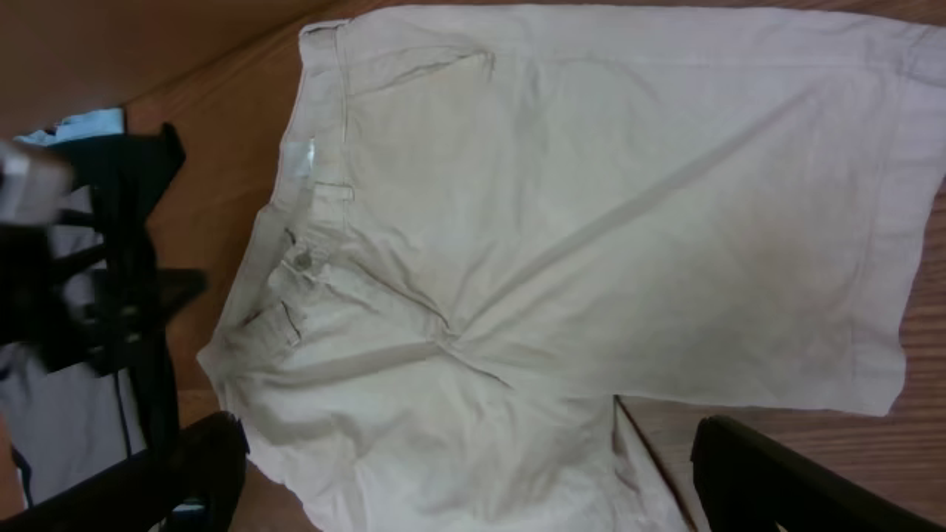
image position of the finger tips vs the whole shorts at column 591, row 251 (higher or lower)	lower
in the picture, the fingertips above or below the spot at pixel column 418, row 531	above
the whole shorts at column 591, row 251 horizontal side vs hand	right
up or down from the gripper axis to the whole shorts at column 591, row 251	down
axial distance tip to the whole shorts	11.4 in
